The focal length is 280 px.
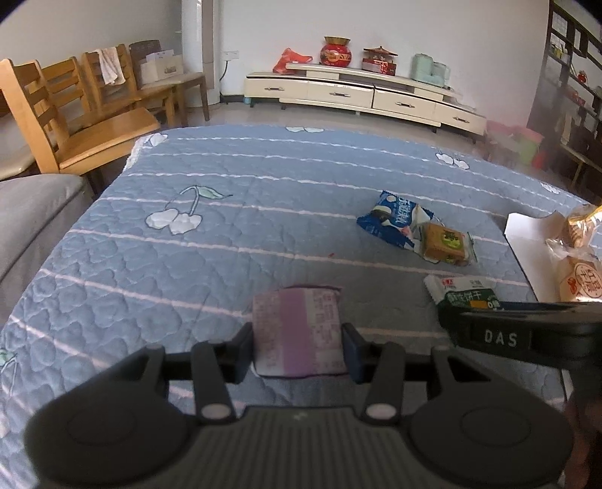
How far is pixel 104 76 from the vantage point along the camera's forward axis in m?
1.187

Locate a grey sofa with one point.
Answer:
[33, 218]

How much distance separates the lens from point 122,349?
159 millimetres

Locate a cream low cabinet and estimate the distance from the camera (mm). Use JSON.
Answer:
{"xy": [357, 90], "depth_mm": 2036}

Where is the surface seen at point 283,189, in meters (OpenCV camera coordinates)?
(-0.019, -0.083, 0.303)

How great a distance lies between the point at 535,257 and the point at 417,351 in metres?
0.224

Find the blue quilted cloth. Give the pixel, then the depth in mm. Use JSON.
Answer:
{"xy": [226, 233], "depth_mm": 247}

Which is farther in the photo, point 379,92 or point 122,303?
point 379,92

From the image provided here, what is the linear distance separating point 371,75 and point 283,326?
2.485m

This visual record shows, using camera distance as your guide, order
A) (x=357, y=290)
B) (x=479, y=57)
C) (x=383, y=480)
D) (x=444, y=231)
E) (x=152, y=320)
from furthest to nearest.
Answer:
(x=479, y=57), (x=444, y=231), (x=357, y=290), (x=152, y=320), (x=383, y=480)

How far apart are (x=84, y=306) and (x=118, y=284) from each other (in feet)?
0.121

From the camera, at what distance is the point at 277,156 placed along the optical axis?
0.368 m

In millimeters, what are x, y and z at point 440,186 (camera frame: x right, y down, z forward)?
(192, -108, 341)

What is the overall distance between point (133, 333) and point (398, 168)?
37.1 centimetres

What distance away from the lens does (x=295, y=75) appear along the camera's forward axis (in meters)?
2.099

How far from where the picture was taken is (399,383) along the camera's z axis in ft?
0.235

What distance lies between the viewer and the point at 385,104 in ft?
6.821

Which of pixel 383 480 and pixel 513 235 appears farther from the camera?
pixel 513 235

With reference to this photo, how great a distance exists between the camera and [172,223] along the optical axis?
10.06 inches

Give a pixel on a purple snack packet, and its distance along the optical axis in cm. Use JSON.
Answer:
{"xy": [297, 331], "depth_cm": 12.6}

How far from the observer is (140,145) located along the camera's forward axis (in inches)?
16.24
